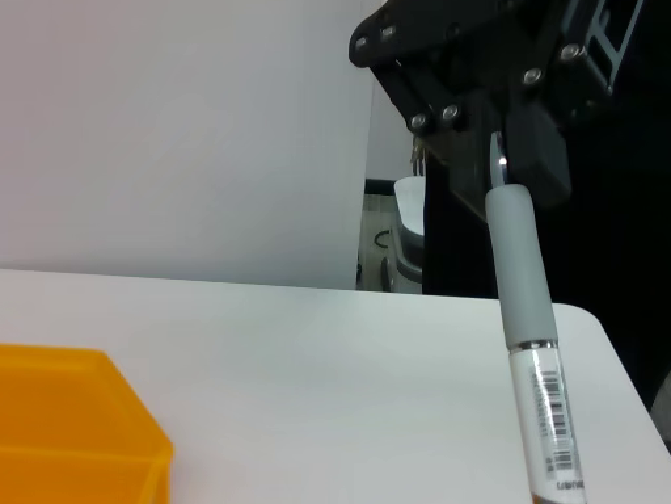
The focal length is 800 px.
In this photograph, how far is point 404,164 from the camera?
2793 millimetres

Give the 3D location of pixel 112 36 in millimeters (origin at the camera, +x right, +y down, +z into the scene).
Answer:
(-175, -169, 642)

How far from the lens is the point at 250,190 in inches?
28.04

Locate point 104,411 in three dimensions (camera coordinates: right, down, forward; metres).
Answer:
(-0.119, 0.082, 0.414)

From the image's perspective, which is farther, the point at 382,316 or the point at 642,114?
the point at 642,114

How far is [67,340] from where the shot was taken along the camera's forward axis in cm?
62.5

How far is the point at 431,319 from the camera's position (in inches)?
26.95

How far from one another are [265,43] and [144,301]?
0.237 meters

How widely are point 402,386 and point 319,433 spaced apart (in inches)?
3.34

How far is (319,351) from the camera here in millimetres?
630

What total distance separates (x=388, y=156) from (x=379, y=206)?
179 mm

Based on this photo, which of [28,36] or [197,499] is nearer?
[197,499]

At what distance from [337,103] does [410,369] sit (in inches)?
9.19

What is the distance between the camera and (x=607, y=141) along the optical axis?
3.047 feet

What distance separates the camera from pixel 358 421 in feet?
1.819

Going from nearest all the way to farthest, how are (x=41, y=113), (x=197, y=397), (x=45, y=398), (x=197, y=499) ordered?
(x=45, y=398) < (x=197, y=499) < (x=197, y=397) < (x=41, y=113)

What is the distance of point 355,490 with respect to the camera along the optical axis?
49.4 centimetres
